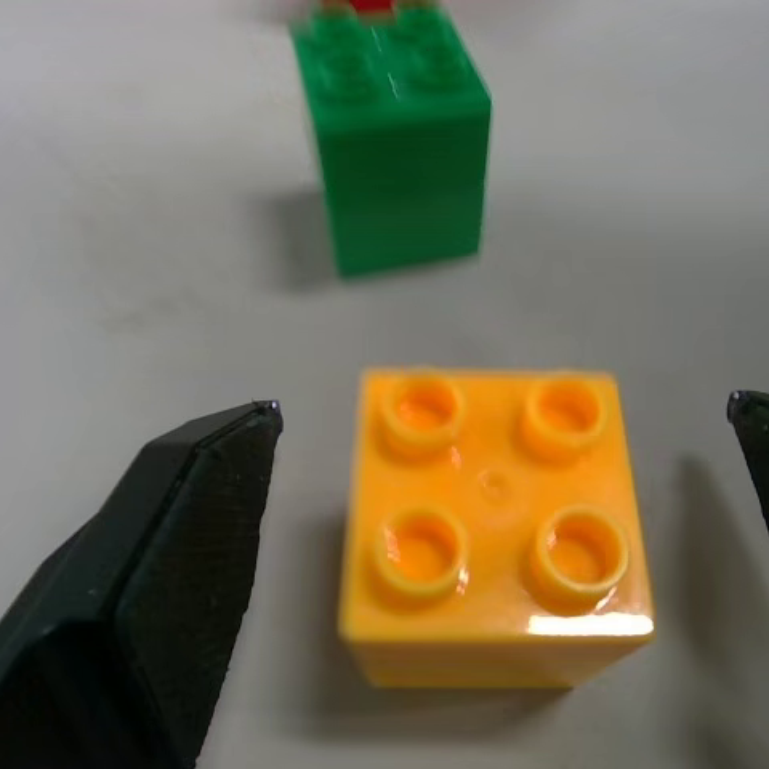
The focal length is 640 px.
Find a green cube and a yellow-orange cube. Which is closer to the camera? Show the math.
Green cube: at (396, 95), depth: about 10.8 cm
Yellow-orange cube: at (495, 567), depth: about 7.2 cm
Compare the depths: 7.2 < 10.8
Answer: yellow-orange cube
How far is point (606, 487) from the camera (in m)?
0.078
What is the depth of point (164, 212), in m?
0.136
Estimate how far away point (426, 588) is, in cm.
6.7
